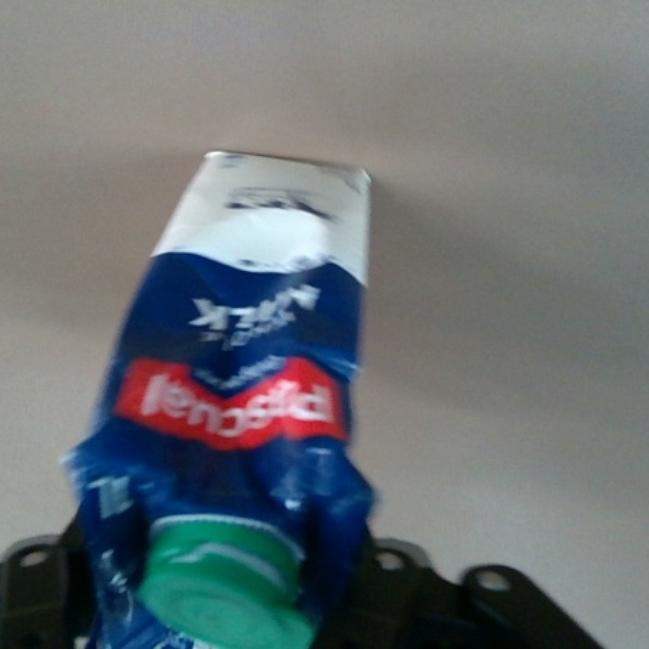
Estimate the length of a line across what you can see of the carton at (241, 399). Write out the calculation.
Physical size ≈ 5.7 cm
Edges: (99, 399), (351, 399)
Size in the image = 351 − 99 = 252 px
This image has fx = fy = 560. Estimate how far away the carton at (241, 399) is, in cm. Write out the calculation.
Distance from the camera = focal length × physical size / size in the image = 560 × 5.7 / 252 = 12.7 cm
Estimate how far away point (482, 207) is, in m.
0.254
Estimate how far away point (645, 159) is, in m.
0.234
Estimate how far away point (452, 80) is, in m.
0.227
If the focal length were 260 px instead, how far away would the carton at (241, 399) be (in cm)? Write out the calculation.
Distance from the camera = focal length × physical size / size in the image = 260 × 5.7 / 252 = 5.9 cm
